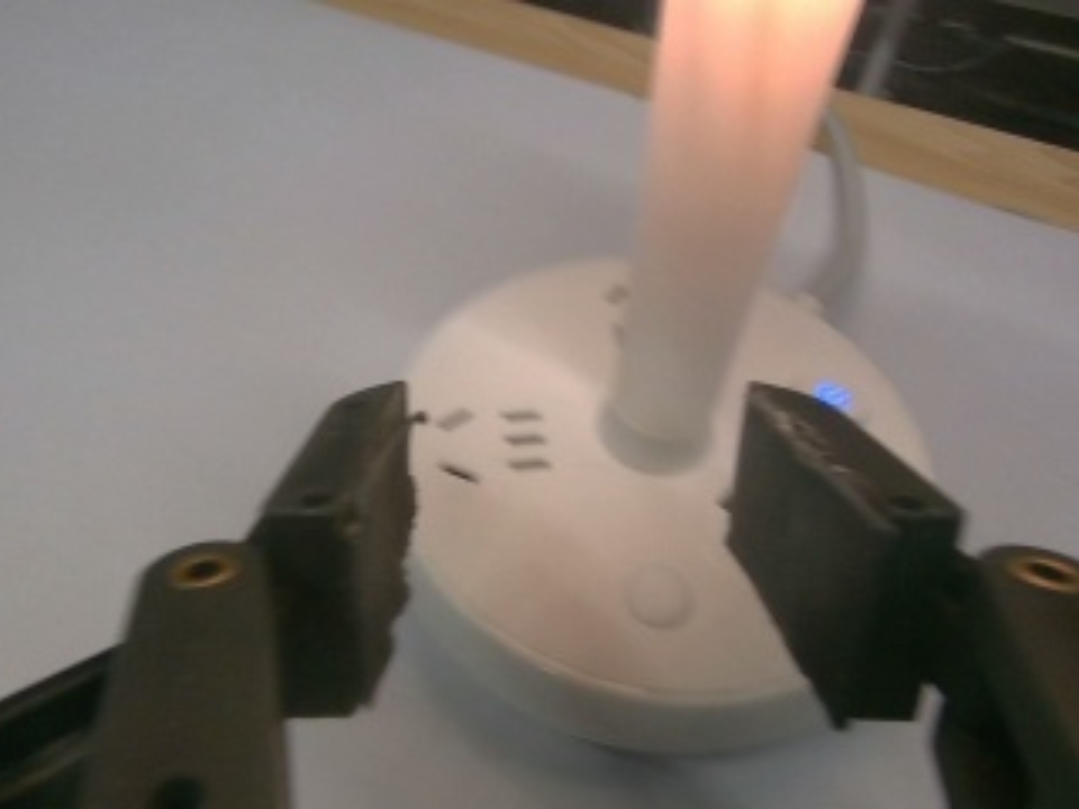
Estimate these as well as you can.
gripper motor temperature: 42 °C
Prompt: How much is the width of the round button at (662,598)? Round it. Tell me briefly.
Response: Roughly 1 cm.

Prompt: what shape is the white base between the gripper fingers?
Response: A round, flat disc

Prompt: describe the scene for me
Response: Two dark gripper fingers sit on either side of a white device with a round base and an upright post that glows orange-pink toward the top. The base has dark slot-like marks, a round button and a small blue light, and a pale cable runs from behind it. It stands on a pale surface with a strip of light wood along the far edge.

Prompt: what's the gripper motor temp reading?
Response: 42 °C

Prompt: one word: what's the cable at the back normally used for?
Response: Power

